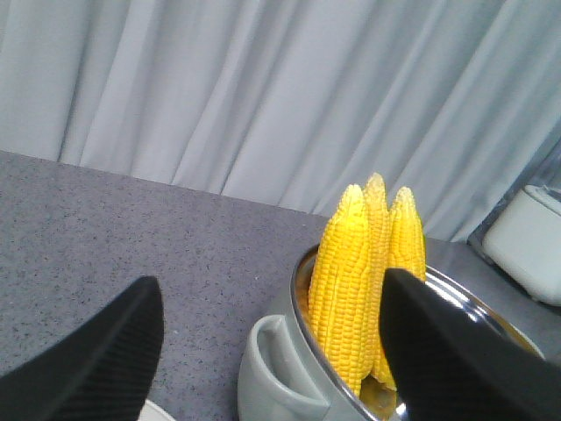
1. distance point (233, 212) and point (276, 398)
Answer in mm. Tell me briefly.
In the real scene, point (233, 212) and point (276, 398) are separated by 434 millimetres, point to point.
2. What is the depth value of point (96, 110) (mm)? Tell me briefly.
The estimated depth of point (96, 110) from the camera is 591 millimetres.
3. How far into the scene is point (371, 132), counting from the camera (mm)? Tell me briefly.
In this image, the depth of point (371, 132) is roughly 725 millimetres.
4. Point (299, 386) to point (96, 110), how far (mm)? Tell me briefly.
The distance from point (299, 386) to point (96, 110) is 466 millimetres.
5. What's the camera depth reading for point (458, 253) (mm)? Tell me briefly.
The distance between the lens and point (458, 253) is 901 millimetres.
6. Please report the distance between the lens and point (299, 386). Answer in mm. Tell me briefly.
The range from the camera to point (299, 386) is 279 millimetres.
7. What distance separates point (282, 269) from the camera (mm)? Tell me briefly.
Point (282, 269) appears at a camera distance of 596 millimetres.
